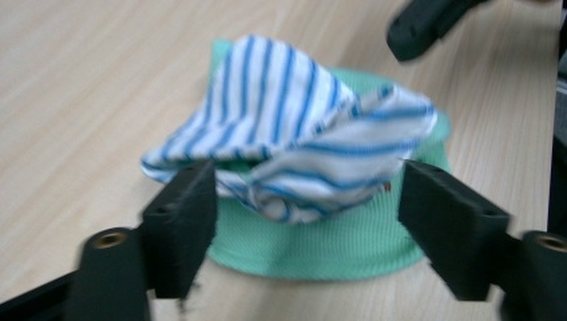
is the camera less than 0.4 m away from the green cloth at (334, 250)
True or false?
true

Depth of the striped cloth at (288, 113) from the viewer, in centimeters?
Around 16.6 cm.

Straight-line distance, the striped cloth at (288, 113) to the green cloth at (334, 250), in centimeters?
I get 8.3 cm.

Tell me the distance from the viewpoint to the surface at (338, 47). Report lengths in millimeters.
Looks like 238 mm.

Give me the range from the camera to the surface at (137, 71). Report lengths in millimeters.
Roughly 220 mm from the viewpoint.

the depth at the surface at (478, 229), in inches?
Estimated at 2.6 in.

